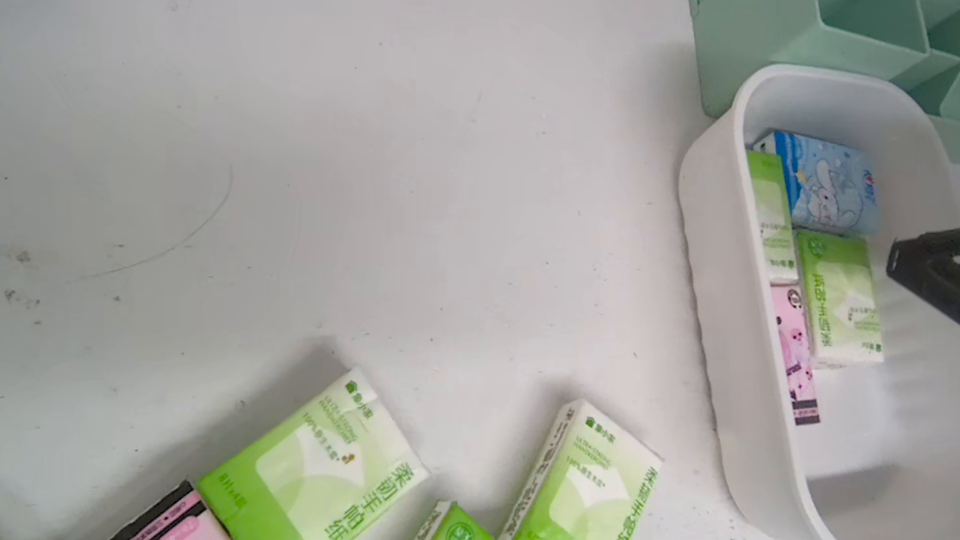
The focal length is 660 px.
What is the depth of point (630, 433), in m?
0.346
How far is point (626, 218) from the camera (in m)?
0.374
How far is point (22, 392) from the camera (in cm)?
25.0
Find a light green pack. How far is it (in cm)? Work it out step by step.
Location: (330, 470)
Edges: (276, 427), (355, 536)
Size in pixels = sqrt((355 - 276)^2 + (536 - 427)^2) = 135 px
Real size: about 5.1 cm
Distance = focal length * real size / size in pixels = 660 * 5.1 / 135 = 24.9 cm
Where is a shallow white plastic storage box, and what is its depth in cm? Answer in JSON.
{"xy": [891, 485], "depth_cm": 38.7}
